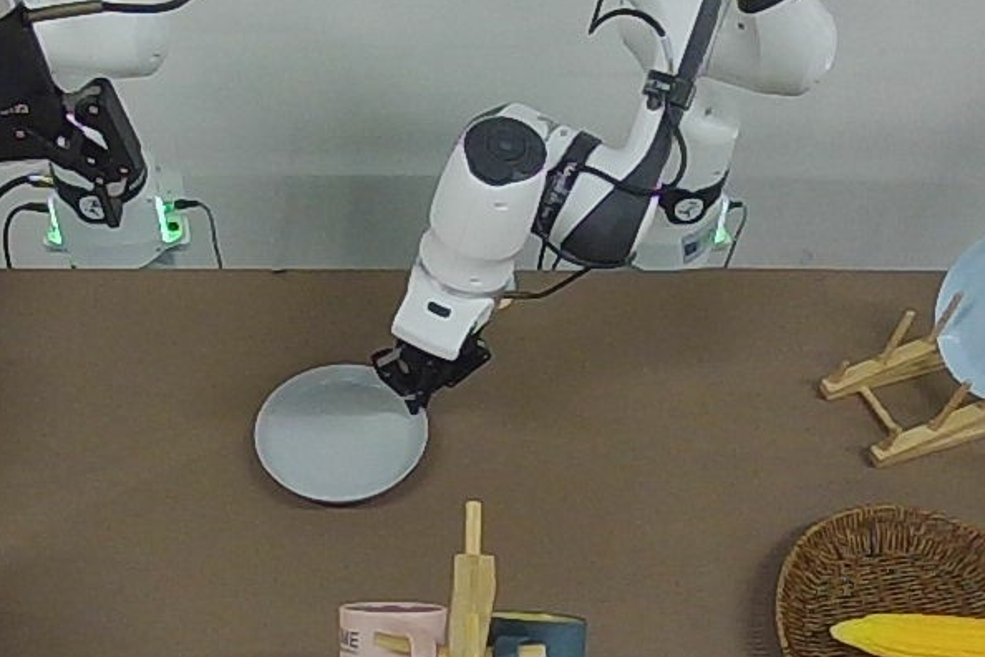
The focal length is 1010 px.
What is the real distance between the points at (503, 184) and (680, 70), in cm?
19.2
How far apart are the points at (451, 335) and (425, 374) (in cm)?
13.7
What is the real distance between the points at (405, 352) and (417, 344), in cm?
9.9
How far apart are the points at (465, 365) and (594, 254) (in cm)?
21.1
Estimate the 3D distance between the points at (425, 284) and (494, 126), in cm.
15.3
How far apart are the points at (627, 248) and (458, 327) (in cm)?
16.7
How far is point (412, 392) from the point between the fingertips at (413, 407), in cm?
4.4
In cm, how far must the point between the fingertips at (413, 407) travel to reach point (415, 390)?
5.1
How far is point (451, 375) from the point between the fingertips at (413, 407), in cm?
6.7
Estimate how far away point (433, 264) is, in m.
0.903
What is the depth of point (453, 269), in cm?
89.2
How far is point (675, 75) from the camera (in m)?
0.860
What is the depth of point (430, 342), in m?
0.904
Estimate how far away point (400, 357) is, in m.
1.015
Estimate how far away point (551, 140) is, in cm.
89.4
